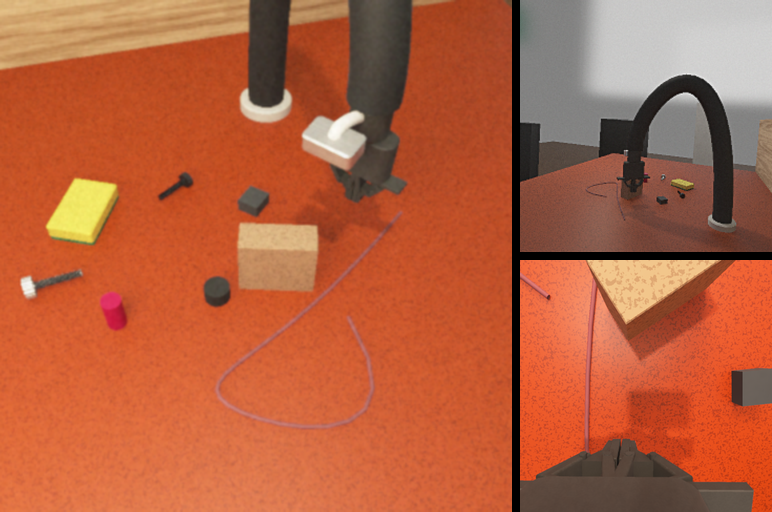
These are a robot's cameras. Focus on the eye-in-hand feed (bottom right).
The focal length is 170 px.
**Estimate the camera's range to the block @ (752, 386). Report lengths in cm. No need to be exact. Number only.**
18

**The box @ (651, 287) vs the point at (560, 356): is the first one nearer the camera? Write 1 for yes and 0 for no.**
1

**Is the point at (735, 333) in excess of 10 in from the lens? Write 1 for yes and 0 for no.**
0

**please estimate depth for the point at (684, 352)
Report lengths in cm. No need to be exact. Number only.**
19

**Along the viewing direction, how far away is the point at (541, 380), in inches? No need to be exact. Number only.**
7

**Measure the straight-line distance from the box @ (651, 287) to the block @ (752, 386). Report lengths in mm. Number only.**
149

